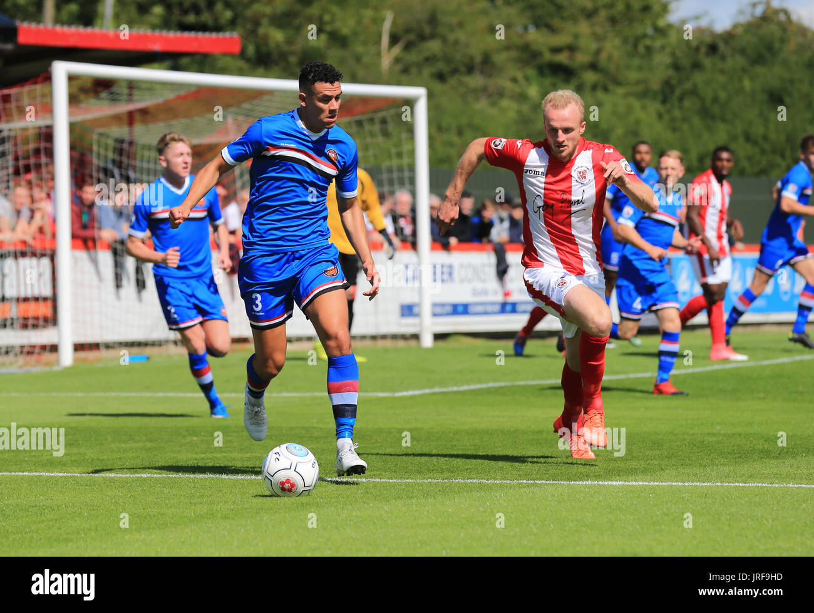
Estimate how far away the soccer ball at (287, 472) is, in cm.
609.4
